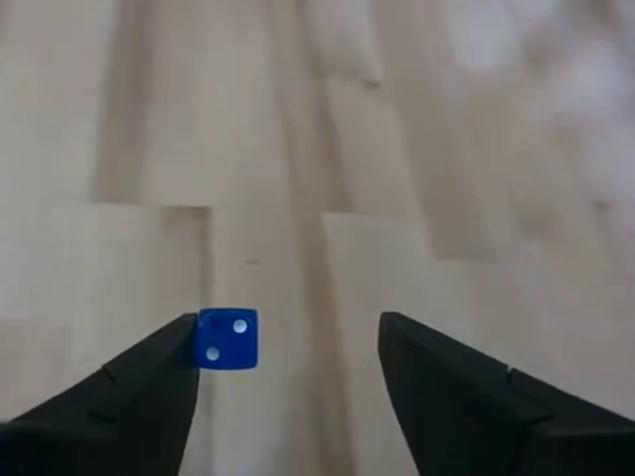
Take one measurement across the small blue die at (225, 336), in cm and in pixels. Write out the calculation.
Real span ≈ 1.3 cm
Opposite edges: (225, 307), (225, 369)
Span in the image = 369 − 307 = 62 px
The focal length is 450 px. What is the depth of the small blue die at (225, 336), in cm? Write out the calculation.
Depth = focal length × real span / span in the image = 450 × 1.3 / 62 = 9.4 cm
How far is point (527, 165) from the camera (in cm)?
20.5
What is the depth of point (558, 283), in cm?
17.7
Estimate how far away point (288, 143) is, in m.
0.186
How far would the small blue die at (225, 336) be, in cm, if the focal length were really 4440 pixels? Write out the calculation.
Depth = focal length × real span / span in the image = 4440 × 1.3 / 62 = 93.1 cm
